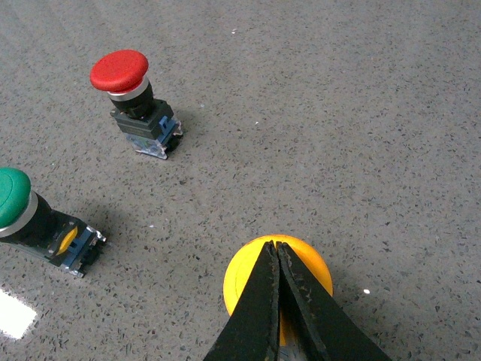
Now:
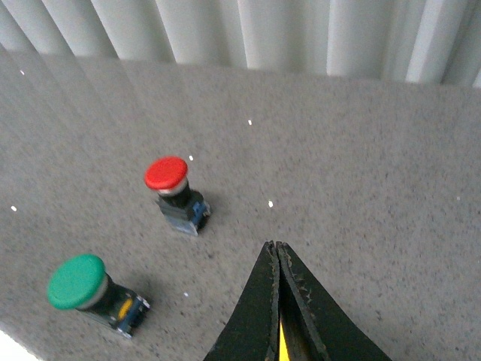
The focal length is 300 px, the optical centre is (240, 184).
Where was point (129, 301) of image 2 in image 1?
[74, 231]
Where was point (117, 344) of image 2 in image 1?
[66, 284]
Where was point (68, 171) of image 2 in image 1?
[9, 89]
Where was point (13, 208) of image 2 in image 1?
out of view
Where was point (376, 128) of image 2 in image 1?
[385, 38]
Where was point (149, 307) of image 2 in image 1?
[105, 240]
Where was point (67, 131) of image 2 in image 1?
[7, 44]
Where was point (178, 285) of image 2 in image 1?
[142, 216]
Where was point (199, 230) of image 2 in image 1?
[169, 153]
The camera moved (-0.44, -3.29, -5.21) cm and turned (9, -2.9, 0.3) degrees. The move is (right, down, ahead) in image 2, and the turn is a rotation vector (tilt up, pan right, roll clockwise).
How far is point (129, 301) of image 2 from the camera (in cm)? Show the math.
In image 1: (74, 231)
Lens distortion: small
With the camera's turn undone = (74, 231) rotated by (-9, 2.9, -0.3) degrees = (88, 280)
Shift in x = 88 - 129 = -41 px
Pixels from centre = 88 - 240 = -152 px
Depth = (focal length * move right - pixels from centre * move ahead) / shift = (300 * (-0.44) - (-152) * (-5.21)) / (-41) = (-132 - 791.92) / (-41) = -923.92 / (-41) = 22.5 cm
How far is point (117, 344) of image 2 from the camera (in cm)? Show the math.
In image 1: (66, 284)
Lens distortion: small
With the camera's turn undone = (66, 284) rotated by (-9, 2.9, -0.3) degrees = (76, 337)
Shift in x = 76 - 117 = -41 px
Pixels from centre = 76 - 240 = -164 px
Depth = (focal length * move right - pixels from centre * move ahead) / shift = (300 * (-0.44) - (-164) * (-5.21)) / (-41) = (-132 - 854.44) / (-41) = -986.44 / (-41) = 24.1 cm
